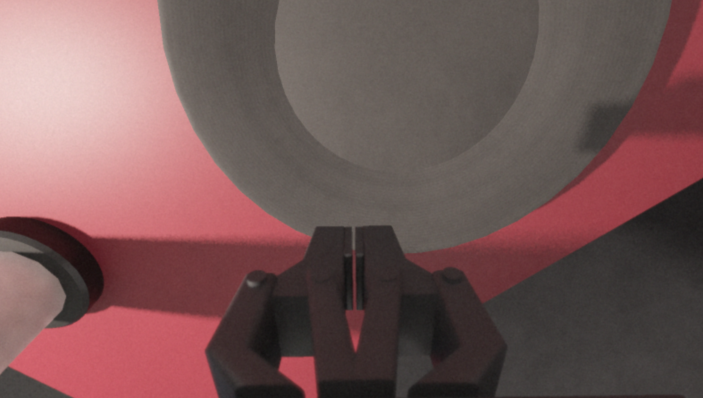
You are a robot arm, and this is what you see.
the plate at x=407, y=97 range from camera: 19.6 centimetres
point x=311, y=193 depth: 21.5 centimetres
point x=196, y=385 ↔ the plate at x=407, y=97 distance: 31.9 centimetres
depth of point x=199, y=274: 26.2 centimetres
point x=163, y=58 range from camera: 19.1 centimetres
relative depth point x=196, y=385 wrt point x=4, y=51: 13.6 centimetres
